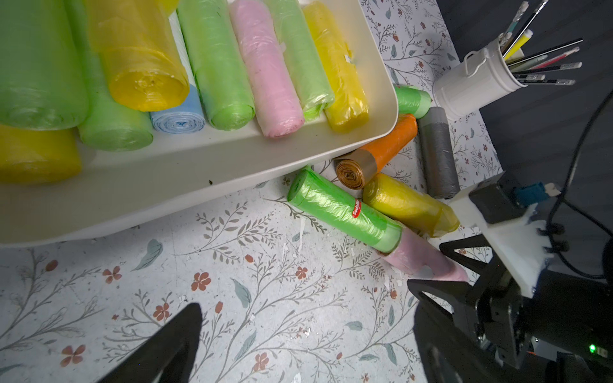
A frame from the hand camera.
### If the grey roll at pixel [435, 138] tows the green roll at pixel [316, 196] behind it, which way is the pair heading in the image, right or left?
right

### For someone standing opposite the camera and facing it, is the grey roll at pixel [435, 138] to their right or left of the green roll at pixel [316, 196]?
left

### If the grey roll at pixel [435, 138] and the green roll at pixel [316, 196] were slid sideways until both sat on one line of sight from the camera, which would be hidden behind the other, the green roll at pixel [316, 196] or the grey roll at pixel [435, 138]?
the grey roll

